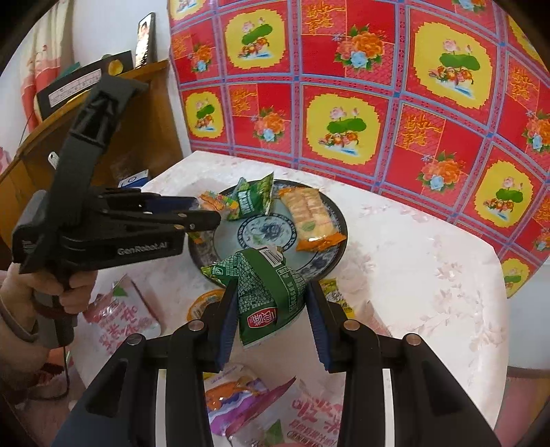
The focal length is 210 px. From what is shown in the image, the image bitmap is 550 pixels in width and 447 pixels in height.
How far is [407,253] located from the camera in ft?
0.700

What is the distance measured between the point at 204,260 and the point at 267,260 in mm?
114

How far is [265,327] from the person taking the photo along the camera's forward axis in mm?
101

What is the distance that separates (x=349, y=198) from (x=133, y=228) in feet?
0.880

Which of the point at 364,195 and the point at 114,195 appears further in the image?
the point at 364,195

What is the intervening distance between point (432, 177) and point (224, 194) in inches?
12.05

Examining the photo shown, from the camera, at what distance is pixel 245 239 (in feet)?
0.777

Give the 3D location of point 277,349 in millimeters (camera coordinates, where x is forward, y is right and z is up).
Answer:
(156, 1, -99)

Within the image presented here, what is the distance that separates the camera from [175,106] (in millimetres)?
410

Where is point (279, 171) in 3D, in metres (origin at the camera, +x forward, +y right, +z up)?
(0.348, 0.007, 0.100)

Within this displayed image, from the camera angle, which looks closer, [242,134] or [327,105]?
[327,105]

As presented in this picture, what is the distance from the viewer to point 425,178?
0.252 m

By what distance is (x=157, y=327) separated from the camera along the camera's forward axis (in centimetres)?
15.2

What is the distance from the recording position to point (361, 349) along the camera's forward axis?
0.204 ft

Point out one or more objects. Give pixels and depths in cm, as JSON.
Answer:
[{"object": "wooden cabinet", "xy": [116, 139], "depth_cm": 55.7}, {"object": "patterned porcelain plate", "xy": [324, 261], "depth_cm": 20.3}]

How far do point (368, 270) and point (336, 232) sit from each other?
0.174ft

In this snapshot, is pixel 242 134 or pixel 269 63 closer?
pixel 269 63

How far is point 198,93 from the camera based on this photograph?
0.357 metres
